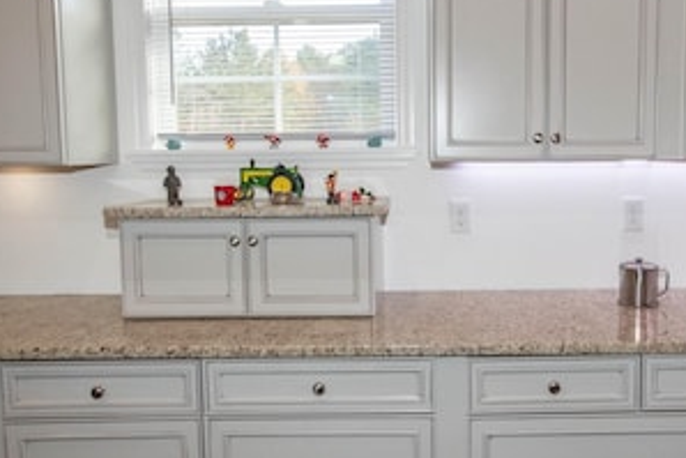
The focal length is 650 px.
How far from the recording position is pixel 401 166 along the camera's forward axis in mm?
2426

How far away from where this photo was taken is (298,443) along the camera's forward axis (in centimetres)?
197

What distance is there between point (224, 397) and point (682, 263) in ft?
5.57

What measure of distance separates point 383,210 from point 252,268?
46 cm

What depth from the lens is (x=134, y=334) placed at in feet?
6.87

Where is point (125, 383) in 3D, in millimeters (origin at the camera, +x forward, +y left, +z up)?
(2006, 610, -439)

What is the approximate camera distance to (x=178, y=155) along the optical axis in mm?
2505

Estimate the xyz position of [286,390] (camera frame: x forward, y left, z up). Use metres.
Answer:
(1.95, 0.15, -0.46)

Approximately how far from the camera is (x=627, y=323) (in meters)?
1.96

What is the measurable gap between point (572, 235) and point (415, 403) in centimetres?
93

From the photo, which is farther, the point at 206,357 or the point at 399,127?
the point at 399,127

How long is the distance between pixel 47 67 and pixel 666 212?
7.23 feet

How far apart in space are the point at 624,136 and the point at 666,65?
26 centimetres

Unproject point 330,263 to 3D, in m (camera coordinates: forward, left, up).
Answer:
(2.15, 0.03, -0.11)

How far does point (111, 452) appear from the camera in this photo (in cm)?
204

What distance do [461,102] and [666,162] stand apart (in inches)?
33.2

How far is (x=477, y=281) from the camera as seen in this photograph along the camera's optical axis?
8.02 ft

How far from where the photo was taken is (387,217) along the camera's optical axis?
246 centimetres

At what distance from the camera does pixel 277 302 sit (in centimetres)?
218

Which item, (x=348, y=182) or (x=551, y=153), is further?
(x=348, y=182)

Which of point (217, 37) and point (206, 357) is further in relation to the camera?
point (217, 37)
